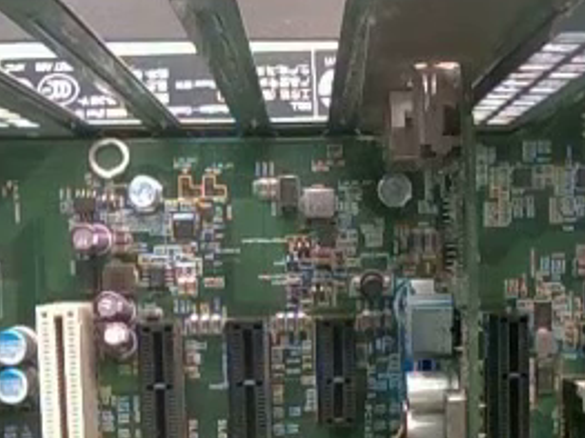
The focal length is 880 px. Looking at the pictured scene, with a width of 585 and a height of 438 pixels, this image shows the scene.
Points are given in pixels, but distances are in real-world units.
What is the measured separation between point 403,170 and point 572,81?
0.208 feet

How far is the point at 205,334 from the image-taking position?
0.21 meters

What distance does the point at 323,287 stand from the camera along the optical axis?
0.21m

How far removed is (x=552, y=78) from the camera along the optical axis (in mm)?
146

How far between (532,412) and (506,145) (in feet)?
0.21

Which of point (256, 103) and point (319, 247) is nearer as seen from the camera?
point (256, 103)

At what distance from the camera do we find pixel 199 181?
21.1cm

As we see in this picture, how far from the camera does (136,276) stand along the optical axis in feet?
0.69

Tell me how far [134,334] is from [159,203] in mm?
31

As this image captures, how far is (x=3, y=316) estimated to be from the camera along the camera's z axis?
0.21m

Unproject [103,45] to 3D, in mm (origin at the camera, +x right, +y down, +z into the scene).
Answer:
(-26, -24, 130)

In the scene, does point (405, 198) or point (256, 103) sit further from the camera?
point (405, 198)

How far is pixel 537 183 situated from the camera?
0.21 m

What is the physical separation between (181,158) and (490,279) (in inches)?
3.08

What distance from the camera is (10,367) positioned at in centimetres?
20.5

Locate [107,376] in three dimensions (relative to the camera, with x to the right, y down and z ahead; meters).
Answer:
(-0.043, 0.037, 0.208)

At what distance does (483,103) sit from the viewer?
16.5 centimetres

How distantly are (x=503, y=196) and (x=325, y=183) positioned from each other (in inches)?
1.68

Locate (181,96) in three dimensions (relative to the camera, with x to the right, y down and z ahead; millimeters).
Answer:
(-22, -24, 186)
